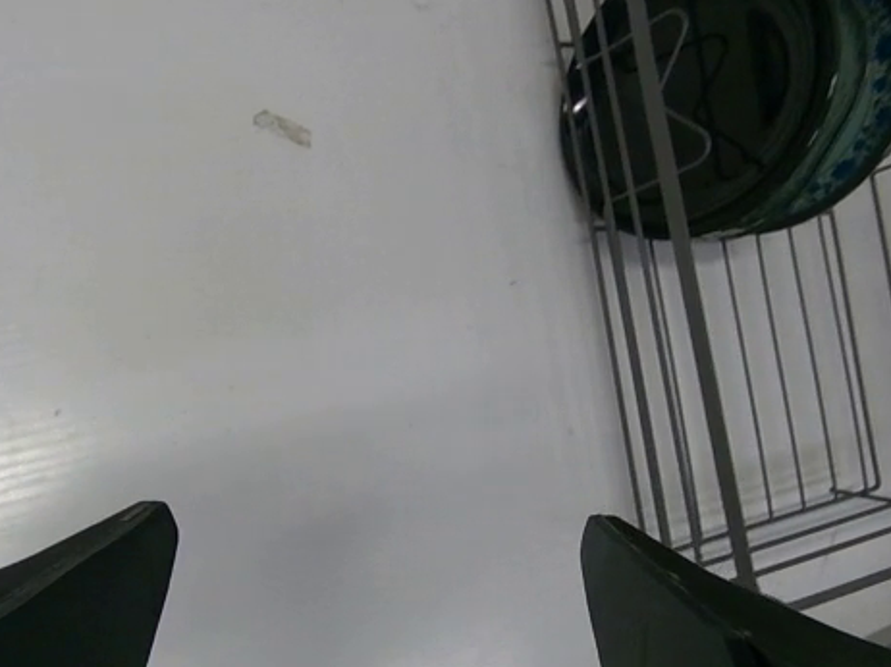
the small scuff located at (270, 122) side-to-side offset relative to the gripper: Left: 6cm
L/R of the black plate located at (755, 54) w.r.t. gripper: Right
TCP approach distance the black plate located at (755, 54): 30cm
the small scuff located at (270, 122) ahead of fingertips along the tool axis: 28cm
